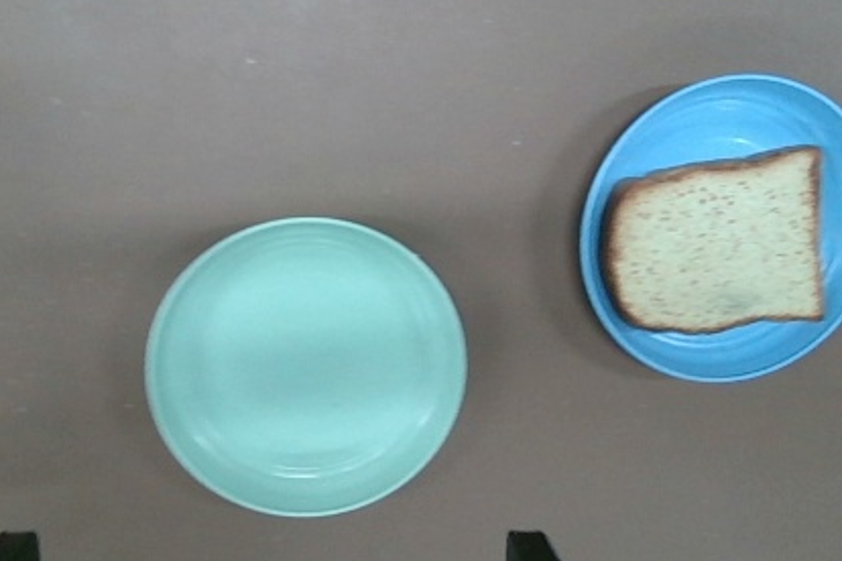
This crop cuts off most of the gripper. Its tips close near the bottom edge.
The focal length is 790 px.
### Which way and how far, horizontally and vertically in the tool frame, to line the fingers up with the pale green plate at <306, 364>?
The gripper should go 4 mm left and 43 mm down.

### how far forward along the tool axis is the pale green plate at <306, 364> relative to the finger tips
Around 348 mm forward.

